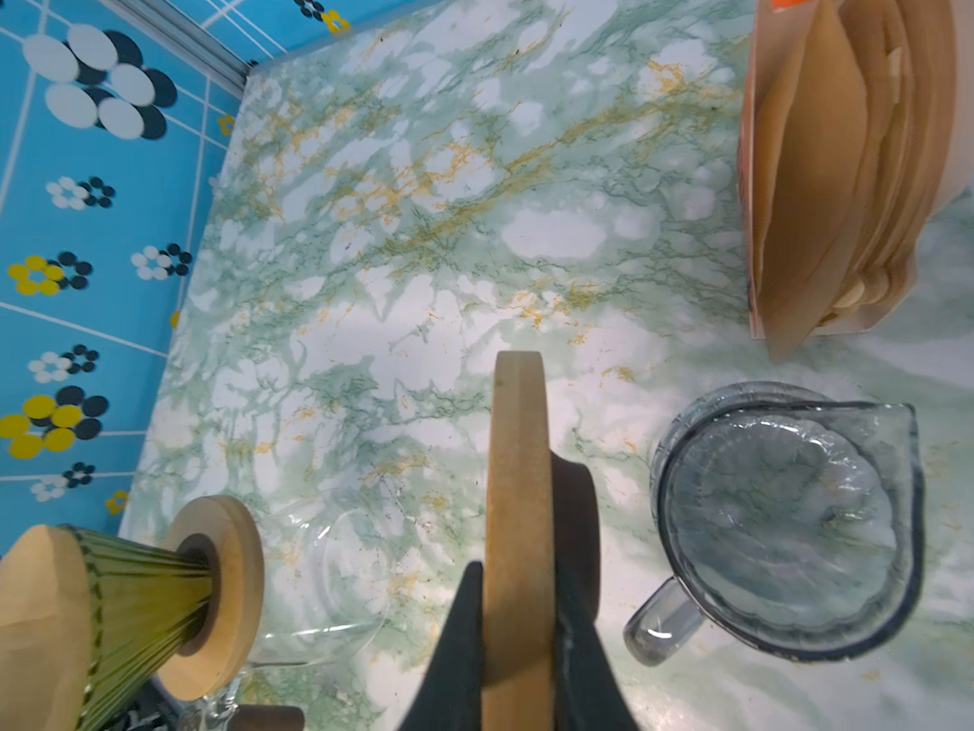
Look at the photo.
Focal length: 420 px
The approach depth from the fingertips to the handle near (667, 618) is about 0.04 meters.
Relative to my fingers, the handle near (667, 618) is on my right.
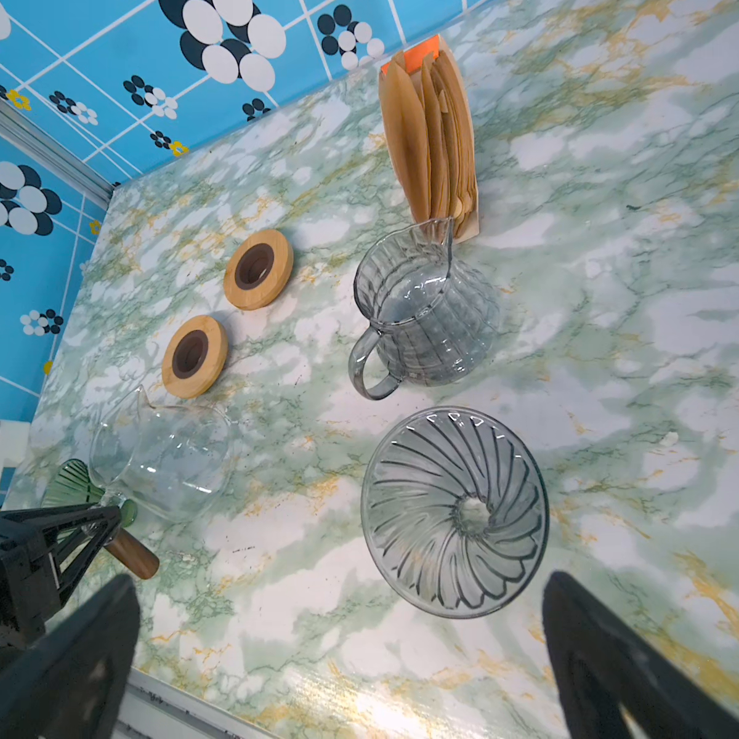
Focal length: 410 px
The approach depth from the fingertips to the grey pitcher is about 0.21 meters.
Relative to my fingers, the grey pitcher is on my right.
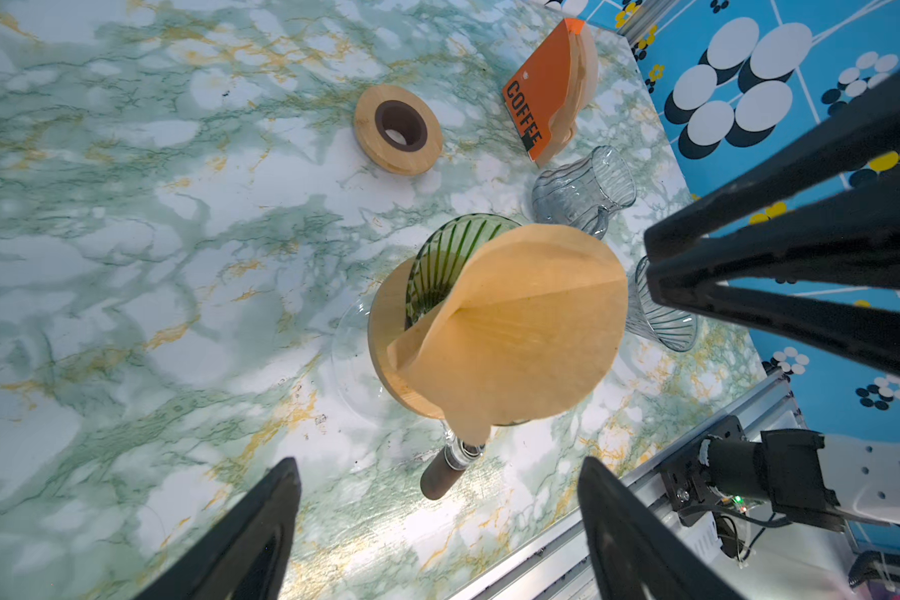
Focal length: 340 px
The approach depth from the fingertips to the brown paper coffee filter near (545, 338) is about 0.08 meters.
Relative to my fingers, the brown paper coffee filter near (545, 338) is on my right.
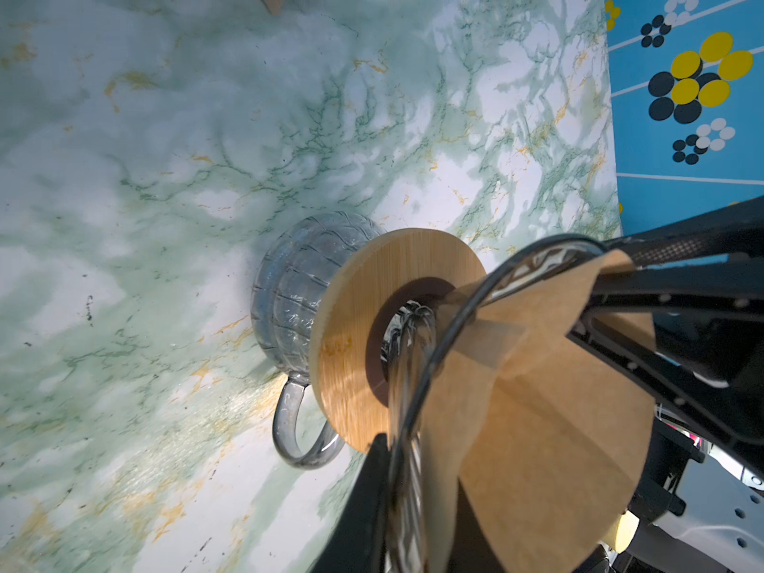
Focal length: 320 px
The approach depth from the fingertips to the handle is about 0.11 meters.
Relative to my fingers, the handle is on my left.
